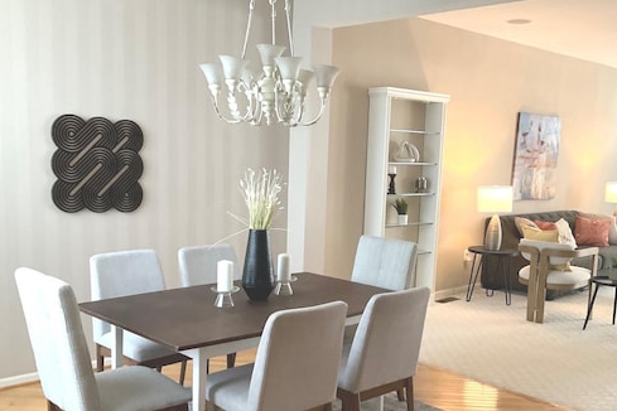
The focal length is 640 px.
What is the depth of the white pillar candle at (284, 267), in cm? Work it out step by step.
Edges: (283, 253), (284, 282)
Actual span ≈ 15.7 cm
Span in pixels = √((284 − 283)² + (282 − 253)²) = 29 px
Distance = focal length × actual span ÷ span in pixels = 640 × 15.7 ÷ 29 = 346.5 cm
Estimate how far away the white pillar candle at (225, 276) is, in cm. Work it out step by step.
Edges: (225, 259), (225, 293)
Actual span ≈ 16.1 cm
Span in pixels = 293 − 259 = 34 px
Distance = focal length × actual span ÷ span in pixels = 640 × 16.1 ÷ 34 = 303.1 cm
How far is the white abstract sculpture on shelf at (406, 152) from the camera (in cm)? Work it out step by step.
Edges: (392, 153), (420, 153)
Actual span ≈ 25.5 cm
Span in pixels = 420 − 392 = 28 px
Distance = focal length × actual span ÷ span in pixels = 640 × 25.5 ÷ 28 = 582.9 cm
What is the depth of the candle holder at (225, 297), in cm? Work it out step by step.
Edges: (211, 288), (239, 288)
Actual span ≈ 14.1 cm
Span in pixels = 239 − 211 = 28 px
Distance = focal length × actual span ÷ span in pixels = 640 × 14.1 ÷ 28 = 322.3 cm
